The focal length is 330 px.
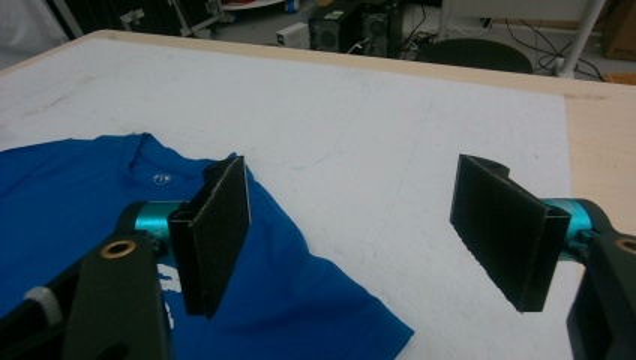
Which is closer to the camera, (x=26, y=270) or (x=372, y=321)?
(x=372, y=321)

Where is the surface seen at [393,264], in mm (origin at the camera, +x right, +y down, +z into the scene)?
(51, 57, 218)

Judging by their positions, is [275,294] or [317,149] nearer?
[275,294]

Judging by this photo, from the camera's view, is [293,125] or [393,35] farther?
[393,35]

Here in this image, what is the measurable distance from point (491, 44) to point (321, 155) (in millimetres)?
921

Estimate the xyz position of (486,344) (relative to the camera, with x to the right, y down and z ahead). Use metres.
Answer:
(0.093, 0.090, 0.177)

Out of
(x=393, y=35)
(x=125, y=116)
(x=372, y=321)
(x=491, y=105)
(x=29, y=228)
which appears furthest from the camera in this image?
(x=393, y=35)

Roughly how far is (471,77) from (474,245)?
347 mm

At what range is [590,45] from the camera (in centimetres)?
175.7

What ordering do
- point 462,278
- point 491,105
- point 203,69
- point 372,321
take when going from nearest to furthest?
1. point 372,321
2. point 462,278
3. point 491,105
4. point 203,69

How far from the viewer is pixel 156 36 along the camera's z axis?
60.8 centimetres

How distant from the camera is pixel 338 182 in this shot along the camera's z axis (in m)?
0.279

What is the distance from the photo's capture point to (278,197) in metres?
0.273

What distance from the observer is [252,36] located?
2311 mm

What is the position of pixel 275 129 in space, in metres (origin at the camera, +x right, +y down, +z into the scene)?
(-0.045, -0.052, 0.345)

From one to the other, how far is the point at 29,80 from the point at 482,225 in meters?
0.683

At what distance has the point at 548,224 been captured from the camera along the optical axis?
0.224ft

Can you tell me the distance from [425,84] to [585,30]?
1507 mm

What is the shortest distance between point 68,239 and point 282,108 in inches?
9.24

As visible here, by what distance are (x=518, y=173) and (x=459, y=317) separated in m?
0.141

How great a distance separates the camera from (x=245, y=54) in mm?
501

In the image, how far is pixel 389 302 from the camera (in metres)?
0.200

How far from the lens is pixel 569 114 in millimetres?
315
